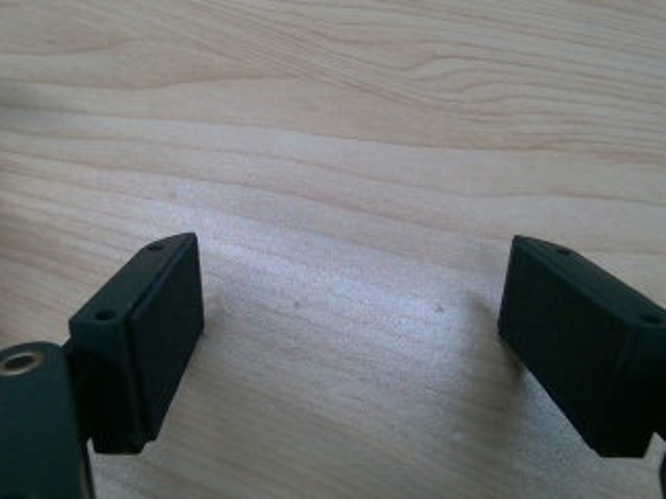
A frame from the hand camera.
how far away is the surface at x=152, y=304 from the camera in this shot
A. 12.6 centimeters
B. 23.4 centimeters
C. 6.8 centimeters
C
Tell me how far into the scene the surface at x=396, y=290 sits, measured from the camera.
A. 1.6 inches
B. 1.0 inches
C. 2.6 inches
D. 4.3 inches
D
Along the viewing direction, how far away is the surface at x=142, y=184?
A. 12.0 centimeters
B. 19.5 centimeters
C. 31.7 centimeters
A
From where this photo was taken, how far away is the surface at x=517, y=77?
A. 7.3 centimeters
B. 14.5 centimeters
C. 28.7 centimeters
B
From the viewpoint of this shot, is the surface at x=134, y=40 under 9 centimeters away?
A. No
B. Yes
A
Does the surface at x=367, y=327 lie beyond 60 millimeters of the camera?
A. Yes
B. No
A
